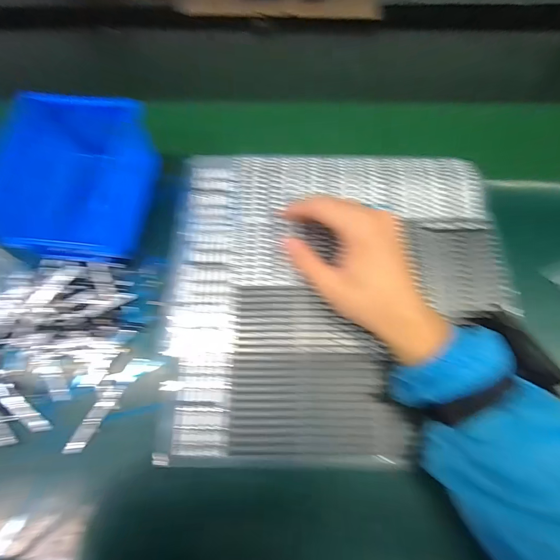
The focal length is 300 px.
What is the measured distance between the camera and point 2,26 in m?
0.43

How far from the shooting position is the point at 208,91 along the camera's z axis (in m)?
0.51

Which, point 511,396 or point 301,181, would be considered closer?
point 511,396

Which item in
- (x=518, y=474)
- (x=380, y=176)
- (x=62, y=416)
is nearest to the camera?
(x=518, y=474)

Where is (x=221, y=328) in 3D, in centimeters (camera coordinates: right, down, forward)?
(-5.2, 4.4, 26.8)

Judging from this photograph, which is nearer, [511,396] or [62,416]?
[511,396]

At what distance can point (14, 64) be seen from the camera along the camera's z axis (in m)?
0.46

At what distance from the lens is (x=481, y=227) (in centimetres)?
29.5

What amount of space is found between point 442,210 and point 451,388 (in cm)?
18.7

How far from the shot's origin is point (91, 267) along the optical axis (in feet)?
0.96

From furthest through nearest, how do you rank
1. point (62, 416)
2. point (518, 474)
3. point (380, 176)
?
1. point (380, 176)
2. point (62, 416)
3. point (518, 474)

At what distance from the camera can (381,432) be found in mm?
246

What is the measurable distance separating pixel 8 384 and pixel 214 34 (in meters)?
0.53

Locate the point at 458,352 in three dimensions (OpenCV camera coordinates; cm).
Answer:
(12.3, 5.0, 20.6)

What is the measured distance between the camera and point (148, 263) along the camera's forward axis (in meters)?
0.30

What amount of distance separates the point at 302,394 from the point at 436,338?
0.382 ft

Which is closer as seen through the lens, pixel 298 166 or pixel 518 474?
pixel 518 474

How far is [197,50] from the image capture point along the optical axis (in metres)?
0.47

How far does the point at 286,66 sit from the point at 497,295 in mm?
495

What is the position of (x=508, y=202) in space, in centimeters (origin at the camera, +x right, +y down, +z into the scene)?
(23.8, -8.1, 31.2)

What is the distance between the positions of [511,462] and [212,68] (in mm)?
607

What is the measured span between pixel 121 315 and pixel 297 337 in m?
0.16

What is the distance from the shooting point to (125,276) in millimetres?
292
